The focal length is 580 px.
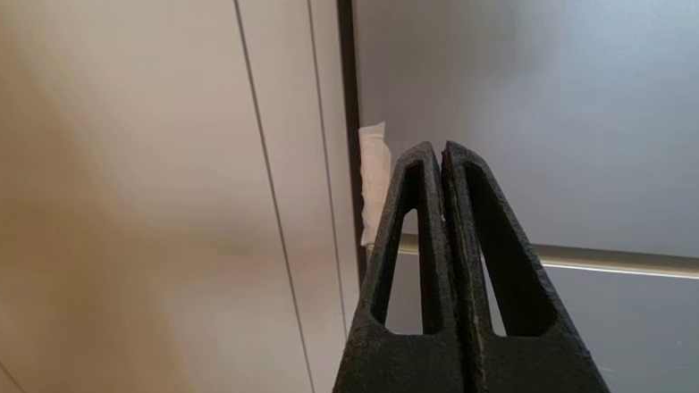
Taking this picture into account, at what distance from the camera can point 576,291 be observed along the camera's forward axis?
1.261ft

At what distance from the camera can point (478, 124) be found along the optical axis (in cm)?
31.5

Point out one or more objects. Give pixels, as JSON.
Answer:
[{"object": "fridge", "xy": [665, 78]}]

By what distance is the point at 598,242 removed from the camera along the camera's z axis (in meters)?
0.365

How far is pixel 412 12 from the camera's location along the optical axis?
0.272m
